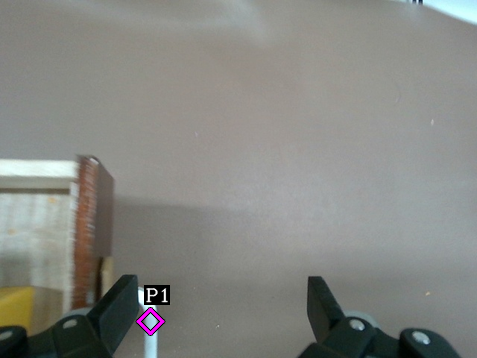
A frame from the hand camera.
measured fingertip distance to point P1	8.1 inches
